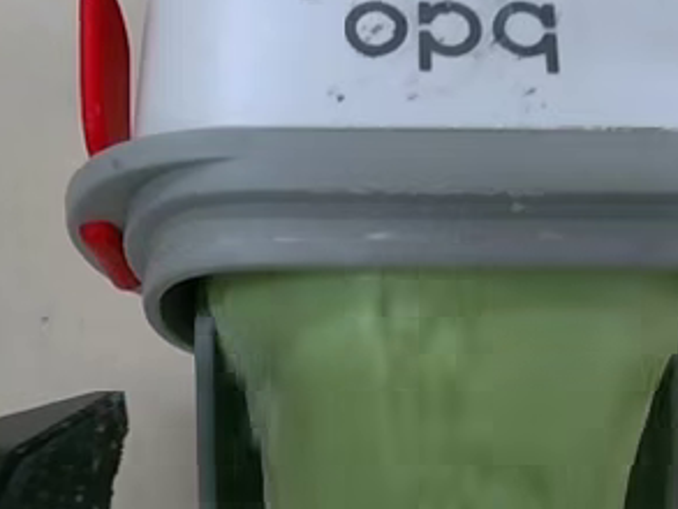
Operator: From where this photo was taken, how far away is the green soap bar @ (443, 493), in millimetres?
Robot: 75 mm.
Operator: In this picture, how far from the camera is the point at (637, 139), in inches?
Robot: 3.1 in.
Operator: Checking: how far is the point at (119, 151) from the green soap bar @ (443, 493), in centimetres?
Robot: 4.3 cm.
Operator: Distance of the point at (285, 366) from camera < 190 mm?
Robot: Yes.
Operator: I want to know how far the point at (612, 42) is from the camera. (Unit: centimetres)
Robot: 8.3 cm.
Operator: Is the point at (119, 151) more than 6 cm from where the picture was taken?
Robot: Yes.
